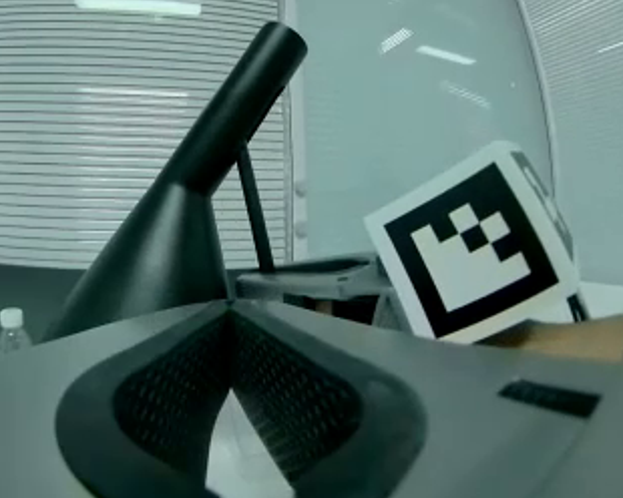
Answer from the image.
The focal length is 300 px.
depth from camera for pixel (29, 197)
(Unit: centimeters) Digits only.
44.1

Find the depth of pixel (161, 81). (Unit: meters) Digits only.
0.523

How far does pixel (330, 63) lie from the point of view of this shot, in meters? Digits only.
0.704

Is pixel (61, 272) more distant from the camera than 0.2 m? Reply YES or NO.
YES

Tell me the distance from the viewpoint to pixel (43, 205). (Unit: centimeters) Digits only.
45.9

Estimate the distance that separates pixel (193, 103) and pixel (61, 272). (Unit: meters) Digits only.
0.464

